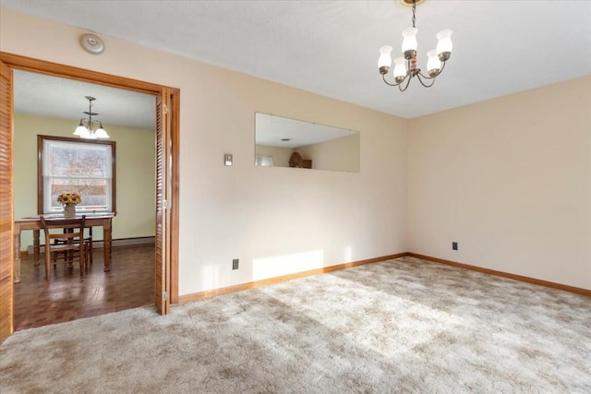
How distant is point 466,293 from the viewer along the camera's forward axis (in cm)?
317

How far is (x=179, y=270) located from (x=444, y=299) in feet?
9.14

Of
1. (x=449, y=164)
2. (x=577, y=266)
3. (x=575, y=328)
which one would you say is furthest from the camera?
(x=449, y=164)

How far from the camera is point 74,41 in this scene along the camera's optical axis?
2342mm

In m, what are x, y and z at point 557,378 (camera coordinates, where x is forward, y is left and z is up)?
(1.71, -1.59, -1.11)

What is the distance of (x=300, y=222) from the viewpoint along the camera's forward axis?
3748 millimetres

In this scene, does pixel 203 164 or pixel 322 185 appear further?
pixel 322 185

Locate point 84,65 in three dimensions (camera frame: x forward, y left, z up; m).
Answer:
(2.38, 1.79, 1.11)

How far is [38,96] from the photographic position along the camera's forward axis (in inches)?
156

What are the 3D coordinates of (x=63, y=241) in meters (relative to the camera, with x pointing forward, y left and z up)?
(4.67, 3.85, -0.73)

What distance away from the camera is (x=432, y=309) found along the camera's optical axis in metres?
2.73

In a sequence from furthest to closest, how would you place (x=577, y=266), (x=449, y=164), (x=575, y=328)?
(x=449, y=164) → (x=577, y=266) → (x=575, y=328)

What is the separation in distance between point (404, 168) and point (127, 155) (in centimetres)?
557

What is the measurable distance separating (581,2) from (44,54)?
158 inches

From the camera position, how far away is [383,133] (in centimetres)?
470

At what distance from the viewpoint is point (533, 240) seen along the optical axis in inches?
141

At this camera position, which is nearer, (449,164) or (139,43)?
(139,43)

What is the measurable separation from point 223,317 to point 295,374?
0.99m

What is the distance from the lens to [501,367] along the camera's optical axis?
1821mm

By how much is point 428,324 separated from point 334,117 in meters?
2.84

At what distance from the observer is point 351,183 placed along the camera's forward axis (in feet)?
14.1

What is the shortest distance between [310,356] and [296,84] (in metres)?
2.98
